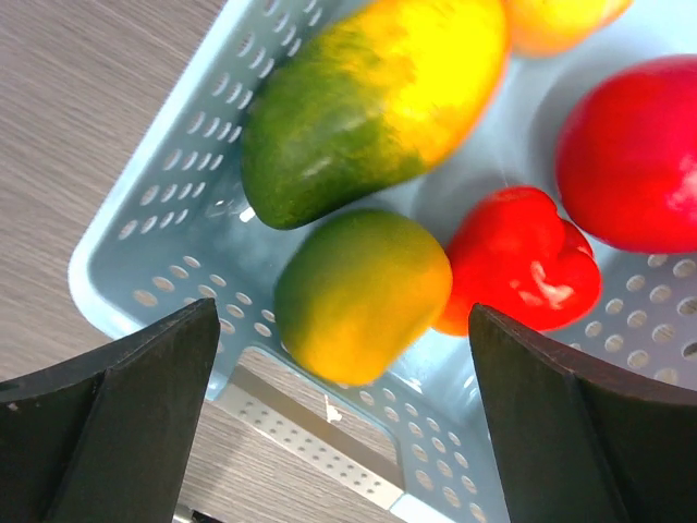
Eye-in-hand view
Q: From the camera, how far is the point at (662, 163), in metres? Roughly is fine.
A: About 0.15 m.
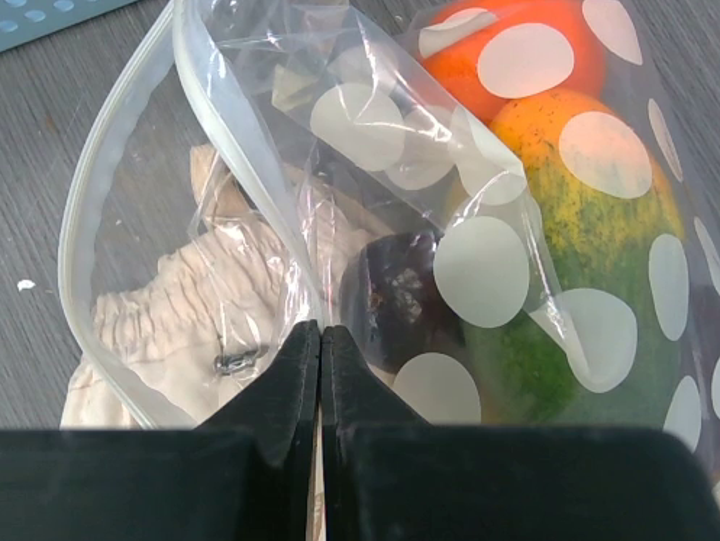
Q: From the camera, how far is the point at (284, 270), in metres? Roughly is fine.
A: About 0.23 m.
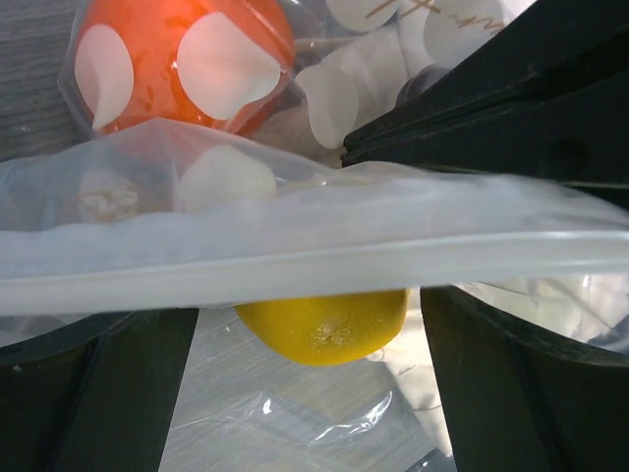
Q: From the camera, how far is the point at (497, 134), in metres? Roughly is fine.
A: About 0.09 m.
